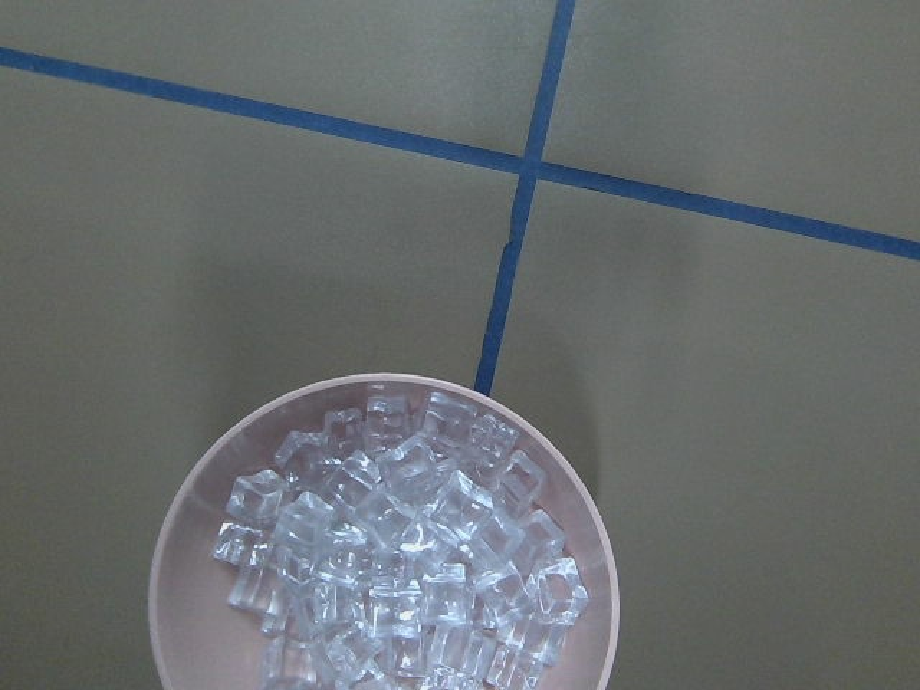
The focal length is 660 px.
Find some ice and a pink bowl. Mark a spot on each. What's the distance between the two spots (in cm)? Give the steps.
Ice: at (256, 496), depth ~ 32.7 cm
Pink bowl: at (209, 646), depth ~ 31.7 cm
Gap in the image plane ~ 7.2 cm
Depth gap = 32.7 - 31.7 = 1.0 cm
Straight-line distance = sqrt(gap in the image plane**2 + depth gap**2) = sqrt(7.2**2 + 1.0**2) = 7.3 cm
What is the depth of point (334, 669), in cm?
32.9
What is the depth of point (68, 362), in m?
0.38
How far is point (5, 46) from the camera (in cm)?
37.8
